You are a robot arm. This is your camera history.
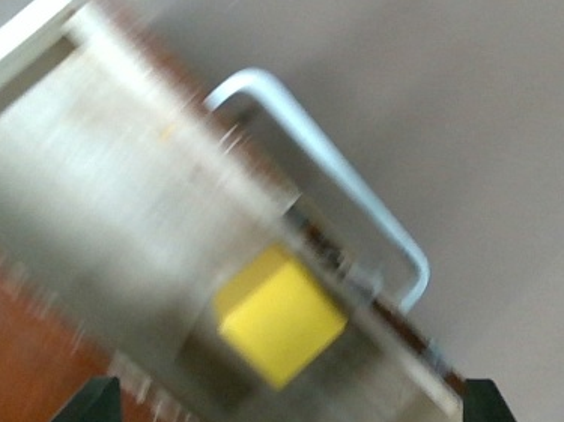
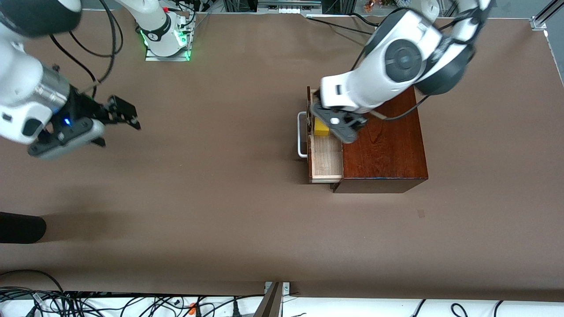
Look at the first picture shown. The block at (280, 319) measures 5.4 centimetres across.
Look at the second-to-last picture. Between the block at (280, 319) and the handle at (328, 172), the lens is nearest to the block.
